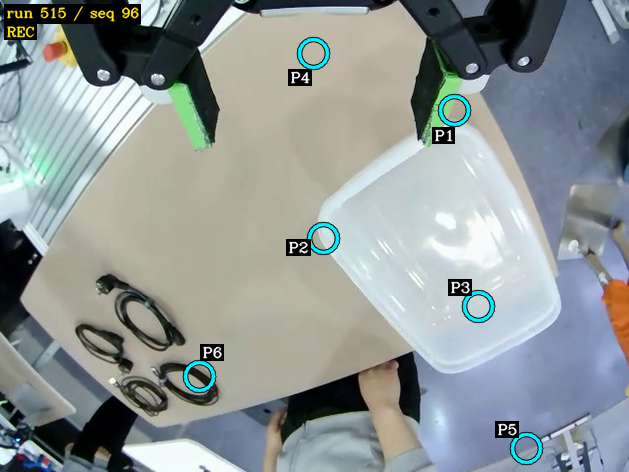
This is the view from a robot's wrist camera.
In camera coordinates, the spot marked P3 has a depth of 53.1 cm.
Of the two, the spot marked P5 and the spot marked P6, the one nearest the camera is the spot marked P6.
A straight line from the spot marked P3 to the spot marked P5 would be 293.6 cm long.
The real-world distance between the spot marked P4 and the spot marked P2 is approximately 23.2 cm.
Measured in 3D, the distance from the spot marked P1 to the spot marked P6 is 73.9 cm.
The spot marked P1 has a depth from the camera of 42.1 cm.
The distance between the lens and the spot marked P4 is 41.4 cm.
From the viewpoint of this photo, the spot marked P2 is 40.2 cm away.
